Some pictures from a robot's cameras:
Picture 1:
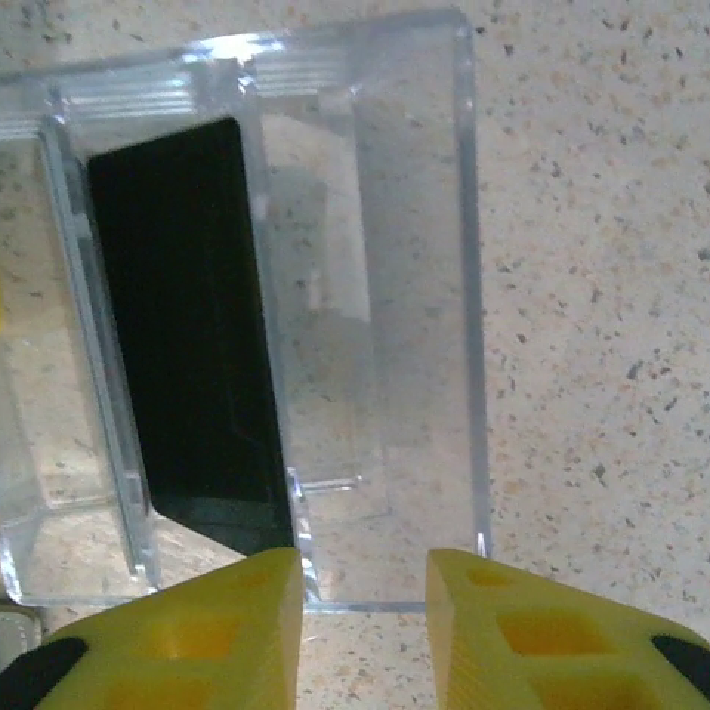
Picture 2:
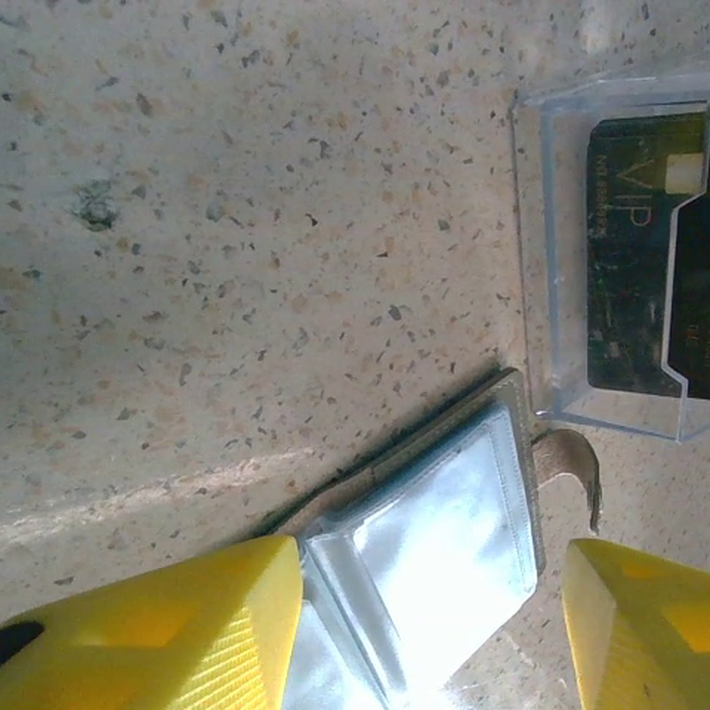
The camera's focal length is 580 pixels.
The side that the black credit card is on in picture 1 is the left.
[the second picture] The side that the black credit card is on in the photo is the right.
